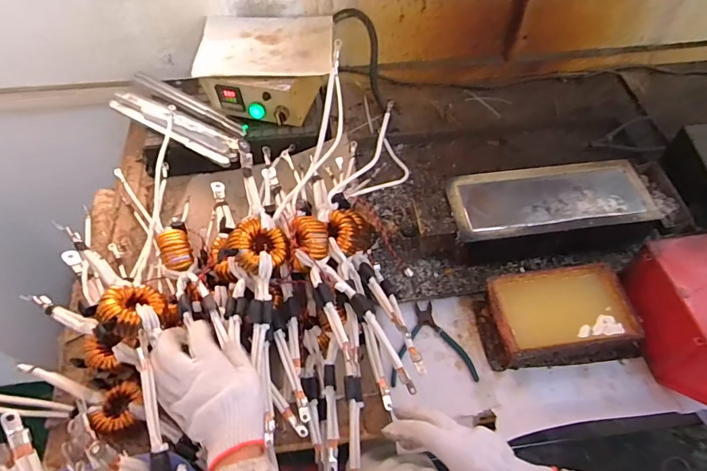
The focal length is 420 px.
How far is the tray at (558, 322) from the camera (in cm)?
64.6
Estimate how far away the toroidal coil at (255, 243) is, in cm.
60.7
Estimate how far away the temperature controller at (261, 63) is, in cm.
84.9
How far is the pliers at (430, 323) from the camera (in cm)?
65.3
